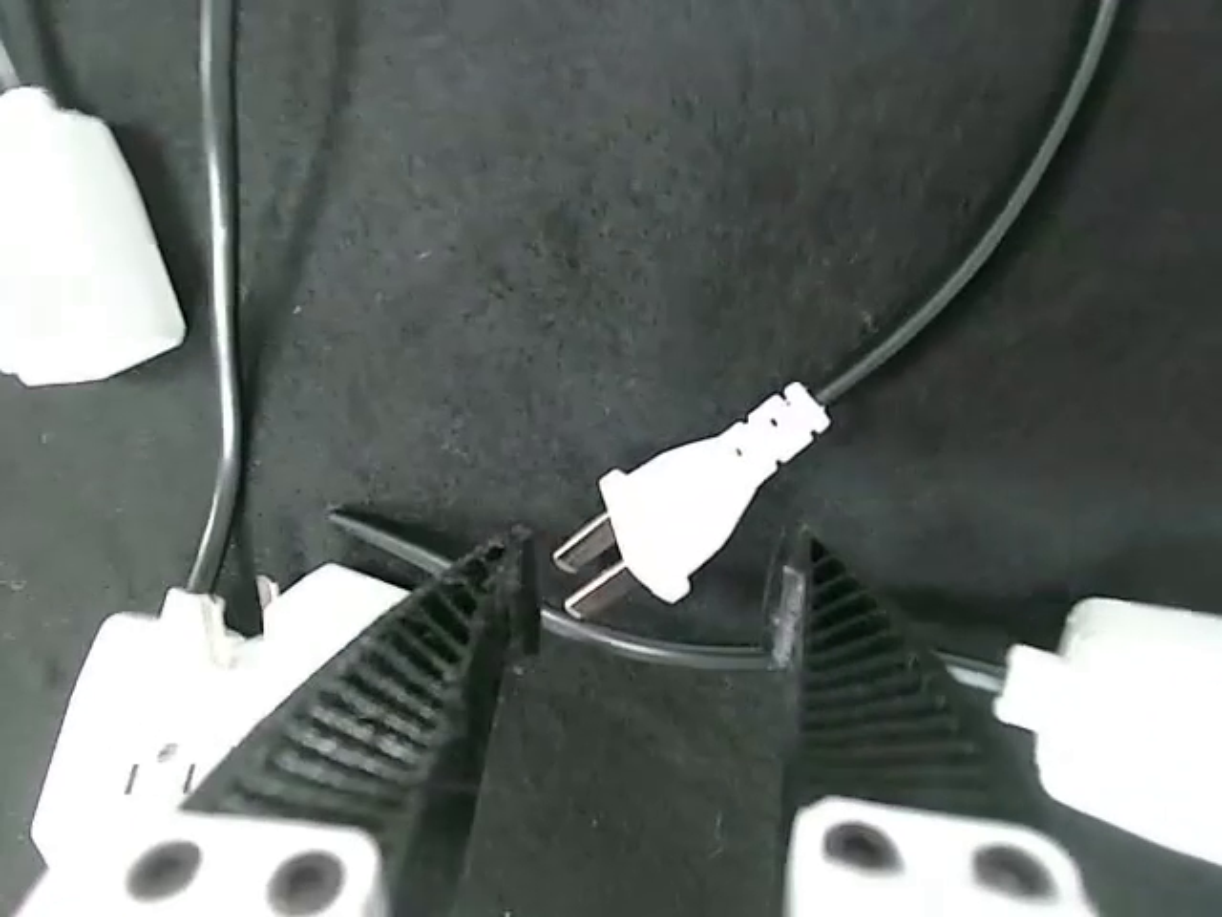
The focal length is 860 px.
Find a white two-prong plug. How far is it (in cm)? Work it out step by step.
Location: (692, 501)
Edge pixels: (644, 464), (730, 537)
Apparent size = sqrt((730 - 644)^2 + (537 - 464)^2) = 113 px
Physical size ≈ 1.9 cm
Distance from the camera = focal length * physical size / apparent size = 860 * 1.9 / 113 = 14.5 cm
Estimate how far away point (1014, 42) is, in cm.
12.2
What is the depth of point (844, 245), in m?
0.136
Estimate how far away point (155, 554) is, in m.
0.205
